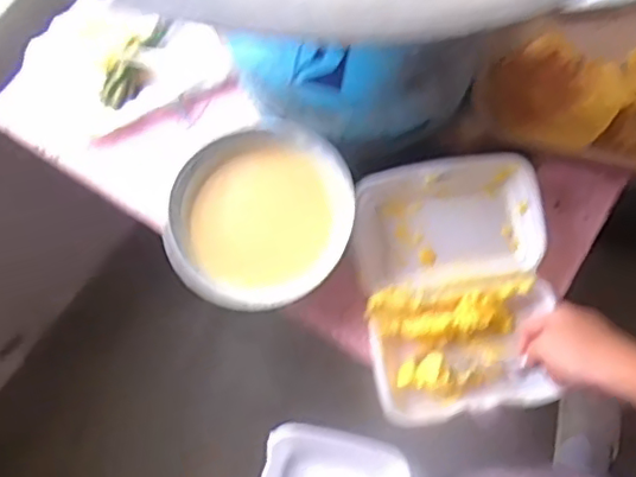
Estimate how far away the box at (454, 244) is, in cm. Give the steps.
Edges: (436, 160), (478, 411)
Physical span ≈ 24.3 cm
Span in the image = √((478 - 436)² + (411 - 160)²) = 254 px
Focal length ≈ 690 px
Depth = focal length · physical span / span in the image = 690 · 24.3 / 254 = 66.0 cm
